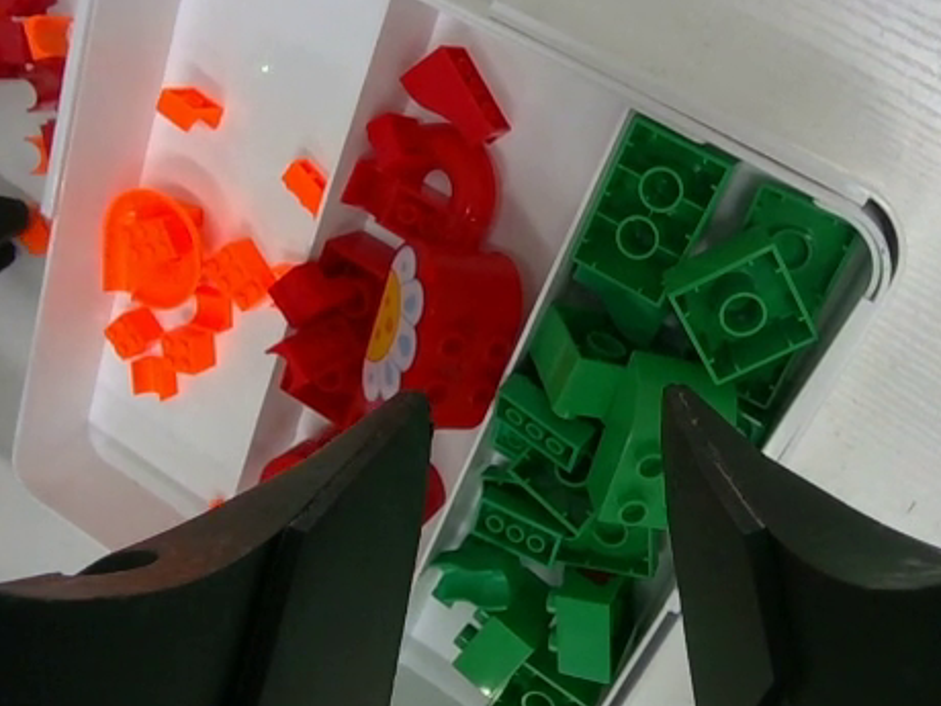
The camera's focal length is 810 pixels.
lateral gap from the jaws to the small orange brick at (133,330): 6.9 in left
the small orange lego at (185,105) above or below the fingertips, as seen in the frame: above
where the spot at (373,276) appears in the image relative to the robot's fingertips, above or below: above
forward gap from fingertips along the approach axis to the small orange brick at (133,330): 4.9 in
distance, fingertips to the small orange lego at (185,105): 8.5 in
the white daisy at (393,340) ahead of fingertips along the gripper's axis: 2.9 in
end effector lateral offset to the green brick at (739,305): 2.1 in right
